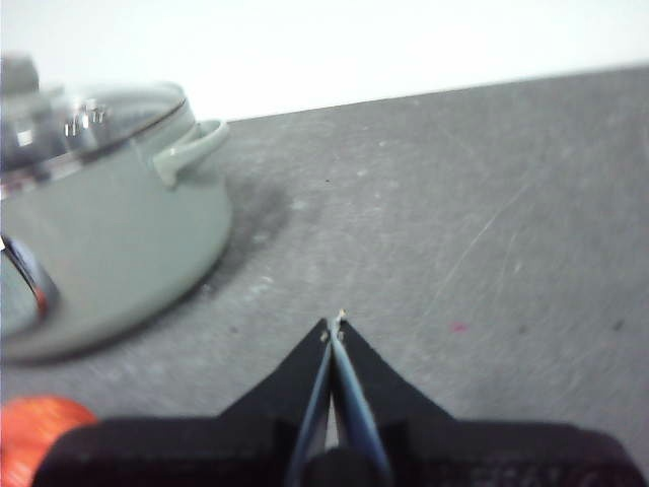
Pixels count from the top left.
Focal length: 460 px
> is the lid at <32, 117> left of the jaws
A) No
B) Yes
B
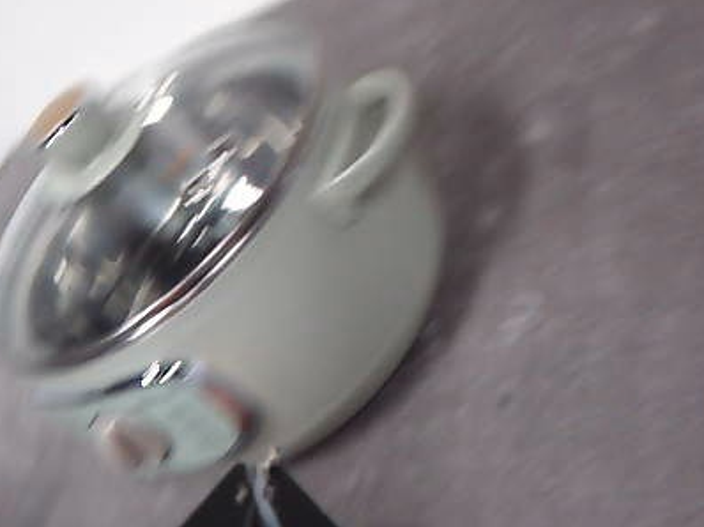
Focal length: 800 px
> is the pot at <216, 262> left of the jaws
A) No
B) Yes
B
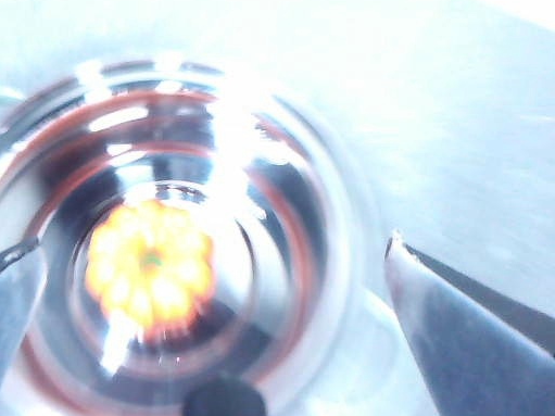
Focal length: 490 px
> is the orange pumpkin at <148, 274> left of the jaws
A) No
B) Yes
B
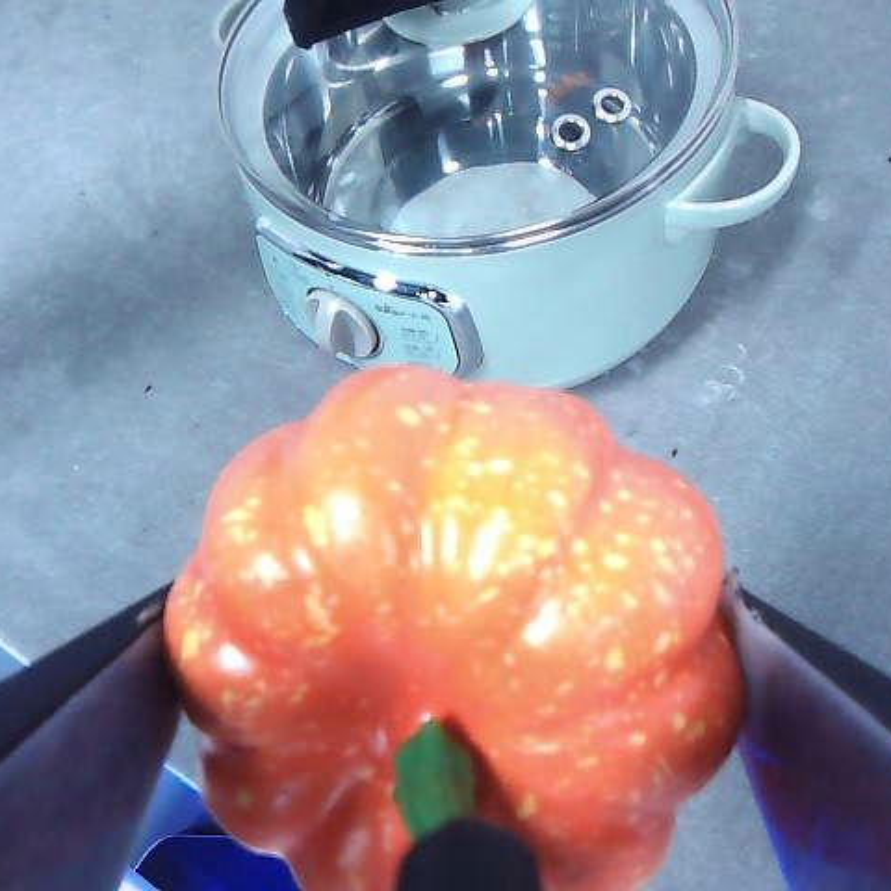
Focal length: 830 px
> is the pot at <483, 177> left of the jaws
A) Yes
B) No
B
